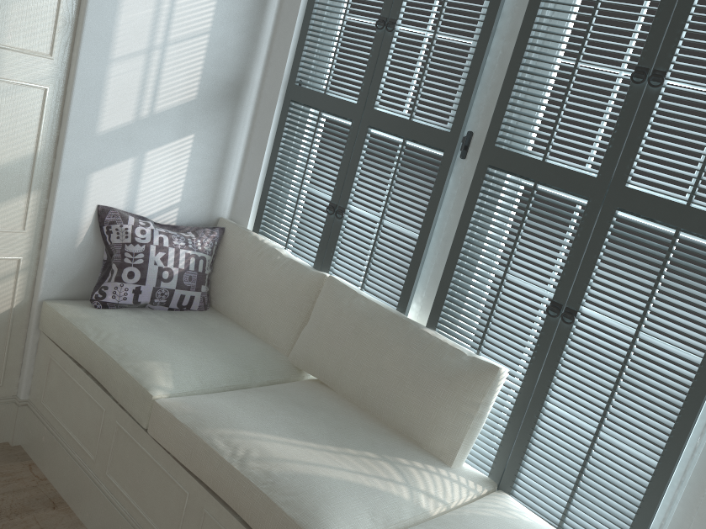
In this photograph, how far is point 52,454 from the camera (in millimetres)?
2669

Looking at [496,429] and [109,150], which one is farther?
[109,150]

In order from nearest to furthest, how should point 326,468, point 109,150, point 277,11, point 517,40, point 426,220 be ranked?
point 326,468, point 517,40, point 426,220, point 109,150, point 277,11

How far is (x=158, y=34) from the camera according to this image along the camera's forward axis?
2675mm

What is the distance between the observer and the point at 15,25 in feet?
7.75

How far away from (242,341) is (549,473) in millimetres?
1173

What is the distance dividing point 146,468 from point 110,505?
0.84 feet

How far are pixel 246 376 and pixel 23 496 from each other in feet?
2.96

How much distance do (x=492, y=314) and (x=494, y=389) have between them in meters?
0.23

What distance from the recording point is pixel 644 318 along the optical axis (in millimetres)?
1990

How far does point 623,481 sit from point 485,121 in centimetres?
115

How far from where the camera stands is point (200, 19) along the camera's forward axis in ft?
9.09

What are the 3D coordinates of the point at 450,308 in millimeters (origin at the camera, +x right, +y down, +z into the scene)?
(314, 141, 2406)

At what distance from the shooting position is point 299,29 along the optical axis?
297 centimetres

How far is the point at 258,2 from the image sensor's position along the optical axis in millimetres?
2922

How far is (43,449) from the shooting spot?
8.92 feet

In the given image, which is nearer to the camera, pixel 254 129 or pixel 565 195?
pixel 565 195

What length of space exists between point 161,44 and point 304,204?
0.78 m

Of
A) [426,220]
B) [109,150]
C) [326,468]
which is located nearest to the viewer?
[326,468]

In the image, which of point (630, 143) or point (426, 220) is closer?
point (630, 143)

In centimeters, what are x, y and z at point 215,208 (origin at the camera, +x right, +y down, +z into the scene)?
(-58, -23, 313)

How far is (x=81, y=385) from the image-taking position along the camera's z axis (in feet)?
8.31

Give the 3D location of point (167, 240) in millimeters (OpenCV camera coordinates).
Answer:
(-709, -90, 2831)
